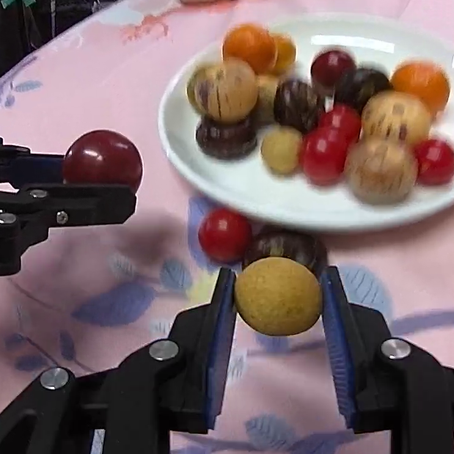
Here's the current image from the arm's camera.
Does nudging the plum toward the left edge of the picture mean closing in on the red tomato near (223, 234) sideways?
no
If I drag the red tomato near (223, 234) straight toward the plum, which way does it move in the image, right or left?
left
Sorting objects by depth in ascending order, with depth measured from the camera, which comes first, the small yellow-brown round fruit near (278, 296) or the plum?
the small yellow-brown round fruit
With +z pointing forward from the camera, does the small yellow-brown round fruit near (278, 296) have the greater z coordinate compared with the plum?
no
